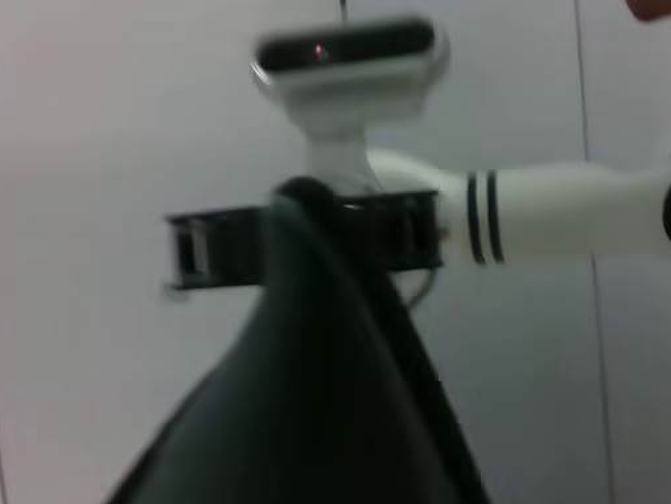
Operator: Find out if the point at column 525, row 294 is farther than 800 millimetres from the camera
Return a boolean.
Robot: true
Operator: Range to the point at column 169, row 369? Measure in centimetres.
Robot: 76.1 centimetres
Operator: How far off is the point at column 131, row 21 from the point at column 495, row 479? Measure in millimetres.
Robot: 744 millimetres
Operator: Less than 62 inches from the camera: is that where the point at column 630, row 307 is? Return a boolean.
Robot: true
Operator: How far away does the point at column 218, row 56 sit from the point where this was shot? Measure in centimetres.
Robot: 74.4 centimetres
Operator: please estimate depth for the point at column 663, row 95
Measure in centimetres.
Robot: 106.4 centimetres
